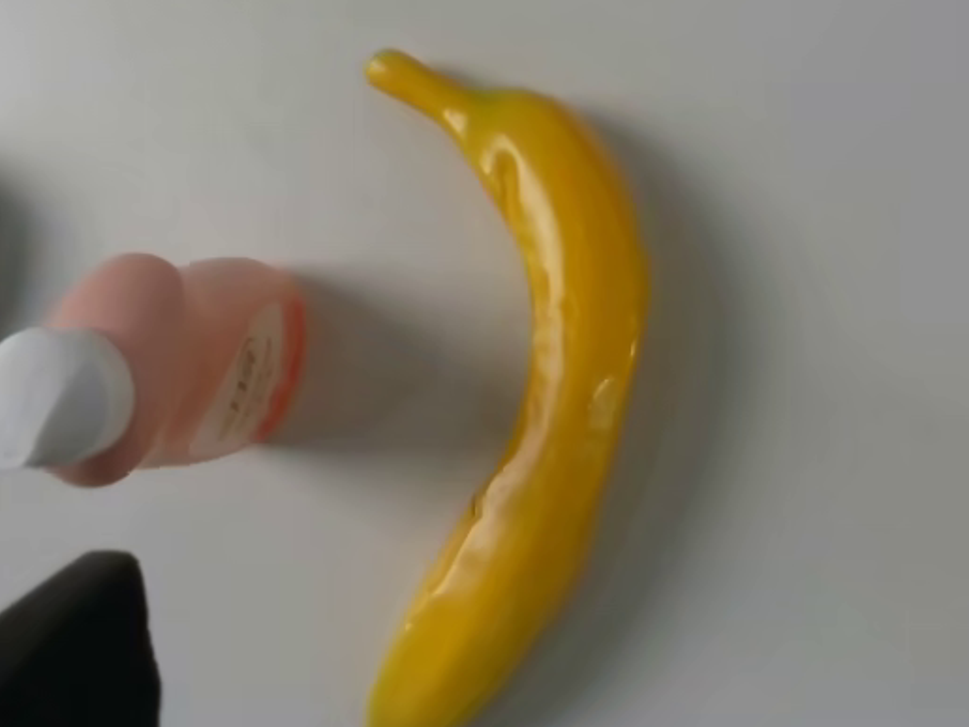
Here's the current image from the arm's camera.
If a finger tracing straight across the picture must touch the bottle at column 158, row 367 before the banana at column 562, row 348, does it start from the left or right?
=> left
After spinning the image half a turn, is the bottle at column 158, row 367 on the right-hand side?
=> yes
